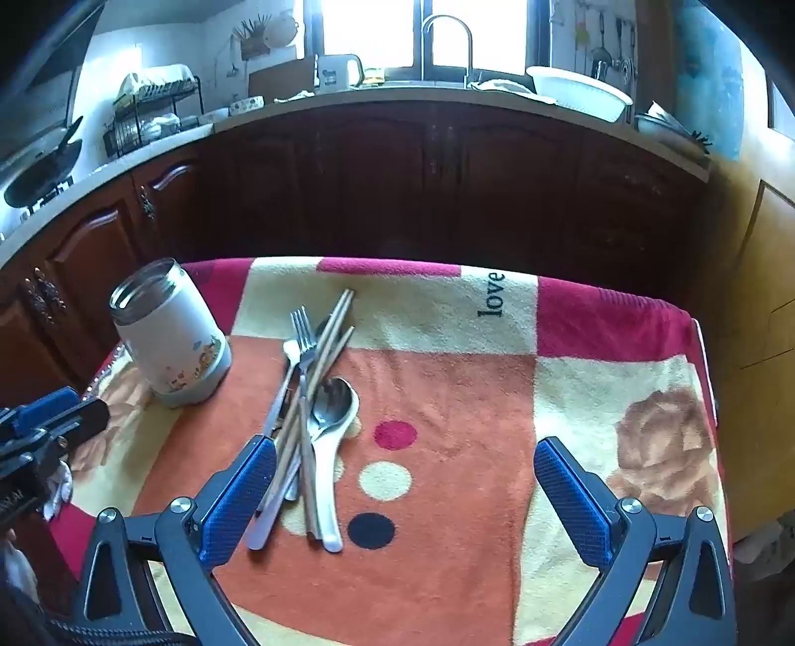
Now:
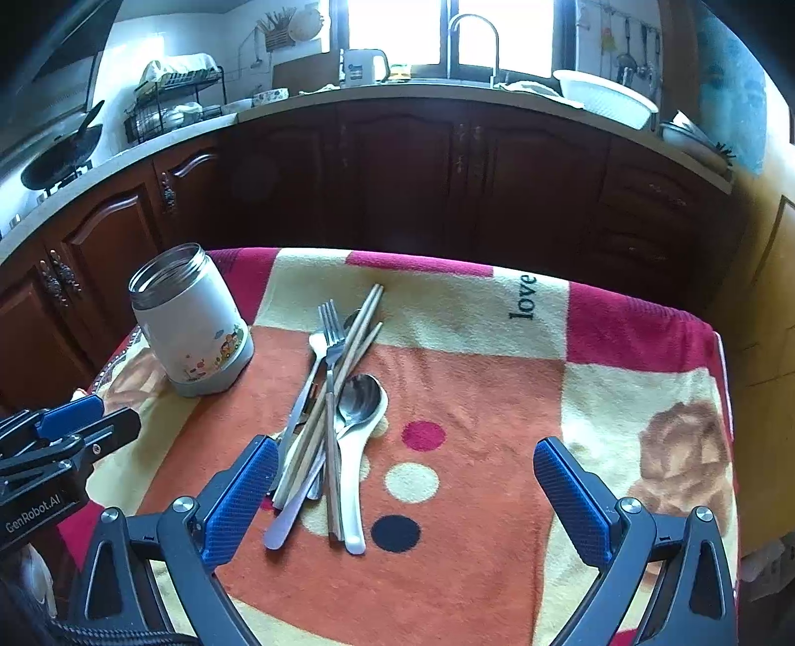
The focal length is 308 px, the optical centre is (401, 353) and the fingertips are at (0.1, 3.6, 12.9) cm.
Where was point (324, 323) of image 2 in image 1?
[297, 330]
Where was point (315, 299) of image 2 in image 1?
[287, 307]
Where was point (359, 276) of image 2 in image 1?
[330, 282]
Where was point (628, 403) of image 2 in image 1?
[603, 394]
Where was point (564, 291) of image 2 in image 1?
[533, 287]
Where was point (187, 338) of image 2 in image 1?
[167, 351]
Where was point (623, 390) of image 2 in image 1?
[598, 381]
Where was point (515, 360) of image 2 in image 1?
[485, 357]
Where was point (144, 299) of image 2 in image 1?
[125, 315]
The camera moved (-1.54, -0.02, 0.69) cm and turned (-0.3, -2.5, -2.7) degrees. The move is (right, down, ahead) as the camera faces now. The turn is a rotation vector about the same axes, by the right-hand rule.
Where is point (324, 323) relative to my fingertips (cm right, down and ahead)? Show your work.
In image 1: (297, 330)
Lens distortion: too large to triangulate
Depth by eye ≈ 29.1 cm
Right of the camera = (x − centre x) × depth / focal length = (324 − 401) × 29.1 / 308 = -7.3 cm
Down from the camera = (y − centre y) × depth / focal length = (323 − 353) × 29.1 / 308 = -2.8 cm
From the fingertips = (right, down, depth) − fingertips = (-7.3, -2.8, 29.1) − (0.1, 3.6, 12.9) = (-7.4, -6.4, 16.2) cm
Between the fingers? no
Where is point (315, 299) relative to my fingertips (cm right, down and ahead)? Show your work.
In image 1: (287, 307)
Lens distortion: too large to triangulate
Depth by eye ≈ 33.0 cm
Right of the camera ≈ -9.6 cm
Down from the camera ≈ -6.0 cm
From the fingertips = (right, down, depth) − fingertips = (-9.6, -6.0, 33.0) − (0.1, 3.6, 12.9) = (-9.7, -9.6, 20.1) cm
Between the fingers? no
